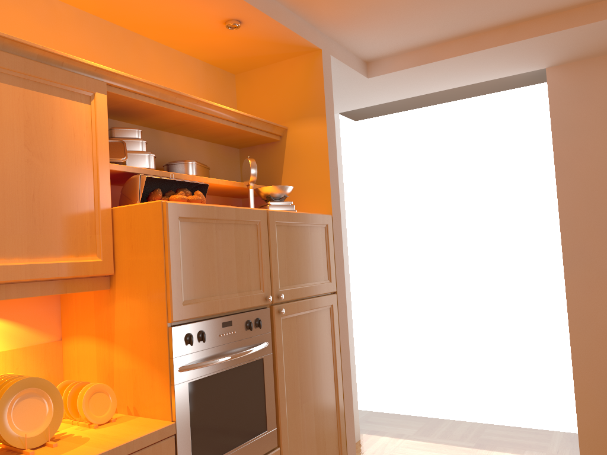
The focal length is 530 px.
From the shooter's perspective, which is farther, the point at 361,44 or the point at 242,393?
the point at 361,44

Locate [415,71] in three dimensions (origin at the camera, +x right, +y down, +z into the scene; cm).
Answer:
(70, -98, 330)

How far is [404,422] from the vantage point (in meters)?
4.56

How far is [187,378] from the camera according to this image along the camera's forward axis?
5.93 feet

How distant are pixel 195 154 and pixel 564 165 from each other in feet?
7.50

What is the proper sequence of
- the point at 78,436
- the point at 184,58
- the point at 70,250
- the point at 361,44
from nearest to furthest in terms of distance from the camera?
1. the point at 78,436
2. the point at 70,250
3. the point at 184,58
4. the point at 361,44

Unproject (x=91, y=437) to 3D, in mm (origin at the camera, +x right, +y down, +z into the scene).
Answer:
(-659, 654, 1636)

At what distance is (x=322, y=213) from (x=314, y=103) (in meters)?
0.60

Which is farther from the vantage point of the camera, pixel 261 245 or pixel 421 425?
pixel 421 425

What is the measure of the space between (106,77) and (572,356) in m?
3.08

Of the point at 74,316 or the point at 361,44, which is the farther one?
the point at 361,44

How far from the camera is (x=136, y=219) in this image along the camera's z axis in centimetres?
186

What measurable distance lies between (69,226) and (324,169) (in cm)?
143

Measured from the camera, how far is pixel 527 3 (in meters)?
2.69

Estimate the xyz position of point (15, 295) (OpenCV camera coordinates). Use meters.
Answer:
(-0.89, 0.21, 1.62)

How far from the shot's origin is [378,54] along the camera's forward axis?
325 cm

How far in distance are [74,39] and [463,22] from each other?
6.48ft

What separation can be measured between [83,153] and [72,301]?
593 mm

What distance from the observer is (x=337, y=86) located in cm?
351

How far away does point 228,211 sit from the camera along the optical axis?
2066 mm

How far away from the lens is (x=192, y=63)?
9.35 feet

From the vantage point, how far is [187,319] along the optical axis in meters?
1.83

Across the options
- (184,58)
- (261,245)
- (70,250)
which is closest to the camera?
(70,250)
